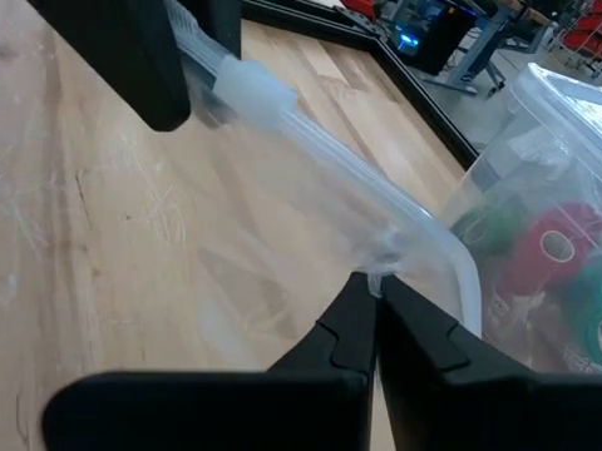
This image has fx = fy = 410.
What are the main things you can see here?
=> Black gripper fingers, clear tubing, a wooden tabletop, a clear bin with colorful spools
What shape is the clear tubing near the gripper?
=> It is long and thin, with a bend toward one end.
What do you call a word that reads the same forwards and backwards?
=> A palindrome
Find the depth of the point at (x=253, y=92).
=> 98 millimeters
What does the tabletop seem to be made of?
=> Light-colored wood
